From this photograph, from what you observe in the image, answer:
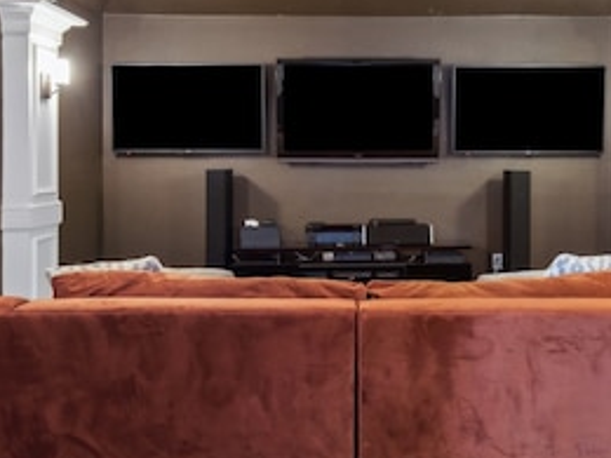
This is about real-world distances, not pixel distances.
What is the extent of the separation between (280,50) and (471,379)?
4096 mm

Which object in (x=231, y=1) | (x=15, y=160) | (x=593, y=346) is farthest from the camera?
(x=231, y=1)

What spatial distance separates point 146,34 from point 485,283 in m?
4.31

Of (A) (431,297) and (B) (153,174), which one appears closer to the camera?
(A) (431,297)

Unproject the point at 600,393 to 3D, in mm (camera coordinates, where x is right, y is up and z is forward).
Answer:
(898, -489, 2076)

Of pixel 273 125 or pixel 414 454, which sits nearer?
pixel 414 454

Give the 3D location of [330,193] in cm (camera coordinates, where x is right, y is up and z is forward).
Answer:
(22, 32, 572)

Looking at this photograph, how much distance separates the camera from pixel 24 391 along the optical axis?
219 cm

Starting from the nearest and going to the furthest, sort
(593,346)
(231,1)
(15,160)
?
(593,346) → (15,160) → (231,1)

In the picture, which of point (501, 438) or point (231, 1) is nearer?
point (501, 438)

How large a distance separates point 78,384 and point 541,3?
464 cm

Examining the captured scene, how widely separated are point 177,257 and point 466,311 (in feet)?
13.5

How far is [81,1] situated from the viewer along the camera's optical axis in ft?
17.1

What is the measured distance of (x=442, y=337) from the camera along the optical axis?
2.08m

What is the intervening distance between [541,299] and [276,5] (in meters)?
4.03

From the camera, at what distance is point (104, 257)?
590 cm

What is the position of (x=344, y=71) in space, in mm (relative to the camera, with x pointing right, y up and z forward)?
(329, 1307, 5471)

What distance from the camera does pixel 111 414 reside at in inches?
86.2

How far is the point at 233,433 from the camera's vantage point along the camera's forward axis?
2180 mm

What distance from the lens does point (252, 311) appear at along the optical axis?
6.98 ft

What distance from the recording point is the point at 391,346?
2.10m

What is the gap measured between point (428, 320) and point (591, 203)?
4029 millimetres

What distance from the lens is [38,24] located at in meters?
4.14
